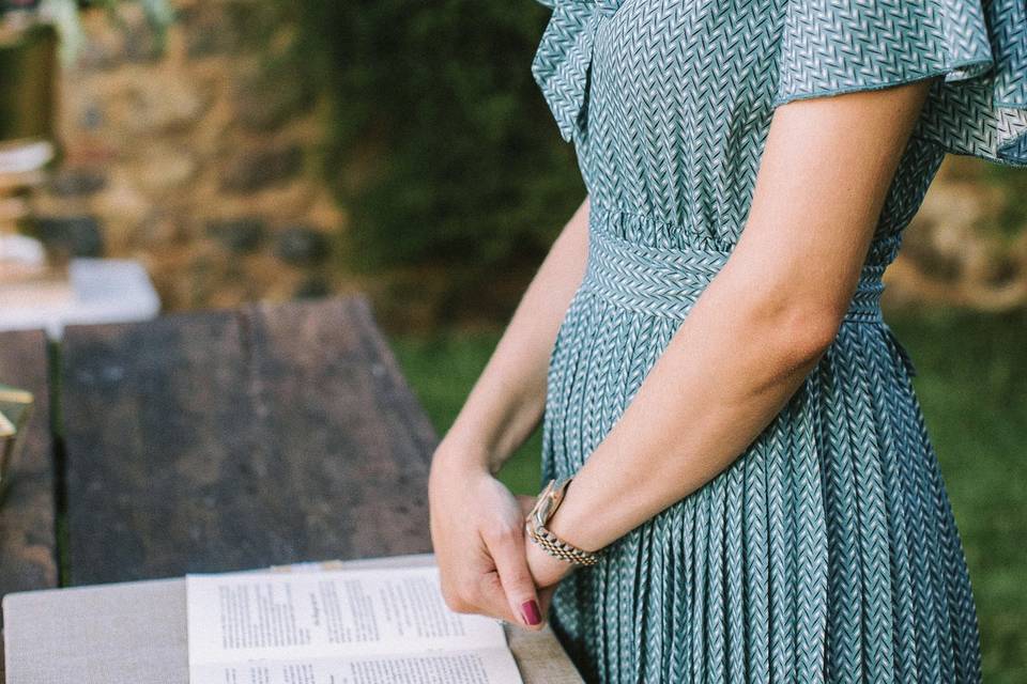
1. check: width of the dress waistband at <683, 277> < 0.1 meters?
Yes
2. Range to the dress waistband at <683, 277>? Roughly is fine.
Maybe 158 centimeters.
